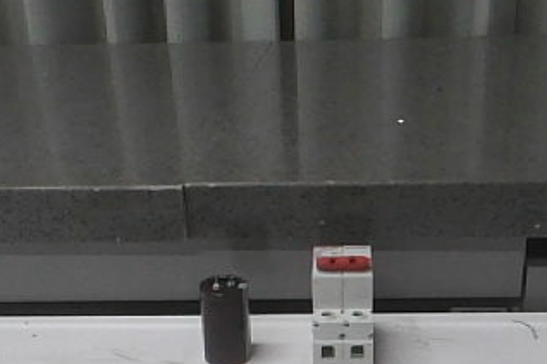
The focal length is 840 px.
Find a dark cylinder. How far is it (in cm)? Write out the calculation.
Position in the image: (222, 294)
Endpoints: (201, 322), (247, 319)
Size in pixels = √((247 - 201)² + (322 - 319)²) = 46 px
Actual size ≈ 2.9 cm
Depth = focal length × actual size / size in pixels = 840 × 2.9 / 46 = 53.0 cm
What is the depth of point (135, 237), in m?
0.57
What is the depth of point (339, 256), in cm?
50.0
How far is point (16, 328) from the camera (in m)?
0.59
